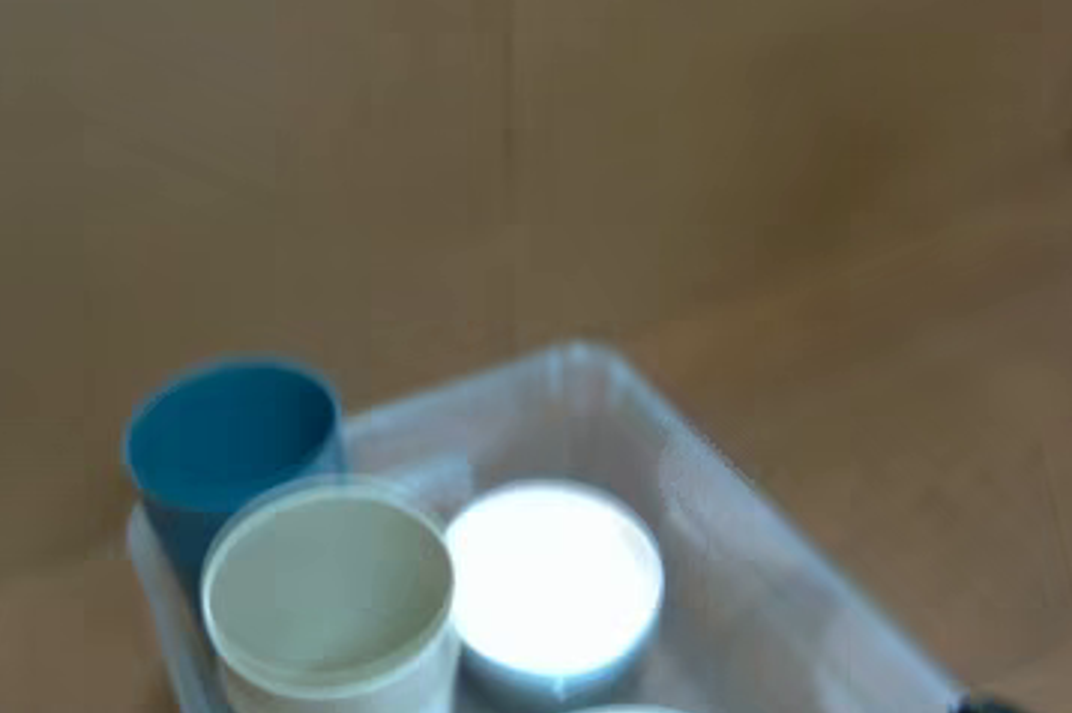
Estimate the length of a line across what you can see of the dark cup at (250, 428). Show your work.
Actual size ≈ 9.5 cm
Edge pixels: (151, 516), (313, 374)
Size in pixels = √((313 - 151)² + (516 - 374)²) = 215 px
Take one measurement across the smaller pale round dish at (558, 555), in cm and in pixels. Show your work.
Actual size ≈ 12.6 cm
Edge pixels: (546, 479), (571, 705)
Size in pixels = √((571 - 546)² + (705 - 479)²) = 227 px
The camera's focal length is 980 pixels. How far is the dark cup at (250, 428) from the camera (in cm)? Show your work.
Depth = focal length × actual size / size in pixels = 980 × 9.5 / 215 = 43.3 cm
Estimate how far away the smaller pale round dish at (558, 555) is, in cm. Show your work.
Depth = focal length × actual size / size in pixels = 980 × 12.6 / 227 = 54.4 cm
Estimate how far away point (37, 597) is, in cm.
59.7
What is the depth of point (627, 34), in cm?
64.2
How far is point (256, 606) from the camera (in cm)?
36.9
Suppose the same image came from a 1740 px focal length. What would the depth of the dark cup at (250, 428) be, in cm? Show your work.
Depth = focal length × actual size / size in pixels = 1740 × 9.5 / 215 = 76.9 cm
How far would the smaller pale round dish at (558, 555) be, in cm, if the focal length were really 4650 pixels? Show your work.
Depth = focal length × actual size / size in pixels = 4650 × 12.6 / 227 = 258.1 cm
